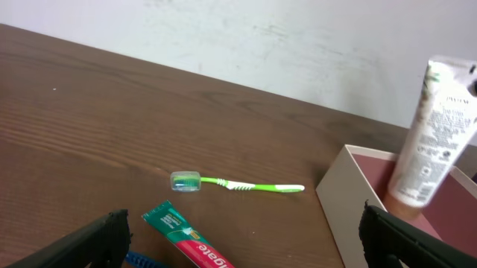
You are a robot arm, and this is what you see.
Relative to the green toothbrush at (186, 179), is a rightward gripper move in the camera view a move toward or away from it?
Away from
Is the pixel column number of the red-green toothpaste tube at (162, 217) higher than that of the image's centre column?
No
